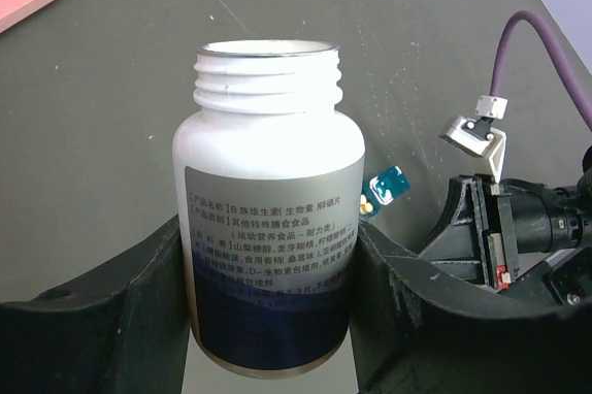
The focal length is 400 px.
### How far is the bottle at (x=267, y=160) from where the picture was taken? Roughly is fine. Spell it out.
Eighty-seven millimetres

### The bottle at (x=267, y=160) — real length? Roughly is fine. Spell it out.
Ninety millimetres

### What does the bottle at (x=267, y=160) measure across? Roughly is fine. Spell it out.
Forty-six millimetres

